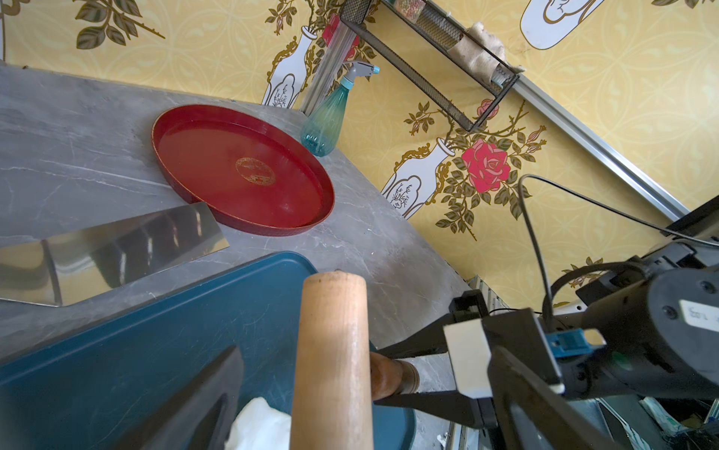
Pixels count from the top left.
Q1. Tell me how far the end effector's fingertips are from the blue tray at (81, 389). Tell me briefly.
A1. Distance from the fingertips to the blue tray: 230 mm.

